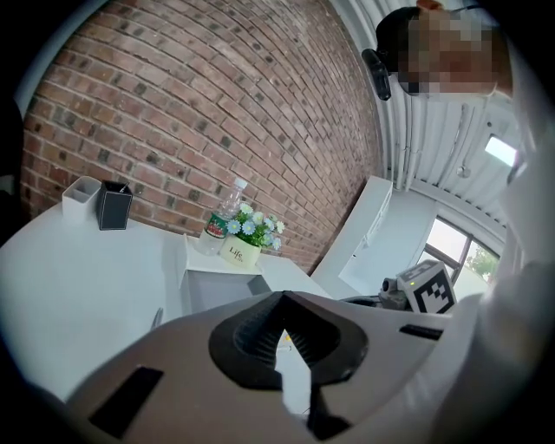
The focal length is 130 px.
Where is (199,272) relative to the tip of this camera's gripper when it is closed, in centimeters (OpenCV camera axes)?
(-21.1, 7.0, 17.9)

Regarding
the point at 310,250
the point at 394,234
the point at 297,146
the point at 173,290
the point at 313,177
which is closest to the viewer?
the point at 173,290

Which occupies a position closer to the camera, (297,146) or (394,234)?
(297,146)

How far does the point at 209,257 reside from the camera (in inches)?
13.04

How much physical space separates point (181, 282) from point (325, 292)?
737mm

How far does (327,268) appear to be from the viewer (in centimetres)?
128.7

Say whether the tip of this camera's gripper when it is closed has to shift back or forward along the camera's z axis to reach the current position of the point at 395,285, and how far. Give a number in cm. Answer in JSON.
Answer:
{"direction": "forward", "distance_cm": 3.5}

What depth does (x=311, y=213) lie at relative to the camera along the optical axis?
0.967 metres

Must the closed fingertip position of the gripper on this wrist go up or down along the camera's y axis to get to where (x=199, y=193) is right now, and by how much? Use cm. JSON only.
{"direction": "up", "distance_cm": 17.0}

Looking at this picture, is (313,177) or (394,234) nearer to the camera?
(313,177)

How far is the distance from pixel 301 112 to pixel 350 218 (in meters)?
1.115

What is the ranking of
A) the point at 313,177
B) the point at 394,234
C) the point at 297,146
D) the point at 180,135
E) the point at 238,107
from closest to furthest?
1. the point at 180,135
2. the point at 238,107
3. the point at 297,146
4. the point at 313,177
5. the point at 394,234

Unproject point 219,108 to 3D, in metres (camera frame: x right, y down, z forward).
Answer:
(-0.216, -0.412, 0.351)

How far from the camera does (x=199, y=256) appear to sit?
30.7 cm

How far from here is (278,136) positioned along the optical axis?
1.775ft

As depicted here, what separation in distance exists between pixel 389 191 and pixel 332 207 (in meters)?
0.739

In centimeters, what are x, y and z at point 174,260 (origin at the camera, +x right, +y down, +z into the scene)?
(-31.4, 10.9, 31.9)

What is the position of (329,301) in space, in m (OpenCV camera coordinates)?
(0.037, 0.058, 0.087)

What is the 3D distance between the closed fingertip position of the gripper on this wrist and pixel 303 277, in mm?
716

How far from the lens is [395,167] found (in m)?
1.607

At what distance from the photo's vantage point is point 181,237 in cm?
44.6

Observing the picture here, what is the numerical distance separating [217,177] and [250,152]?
0.568 feet

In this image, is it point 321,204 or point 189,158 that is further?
point 321,204

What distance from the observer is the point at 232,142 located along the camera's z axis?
44.2 cm

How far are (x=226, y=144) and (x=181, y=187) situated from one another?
0.234 metres

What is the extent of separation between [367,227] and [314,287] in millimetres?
880

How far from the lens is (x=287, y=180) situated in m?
0.691
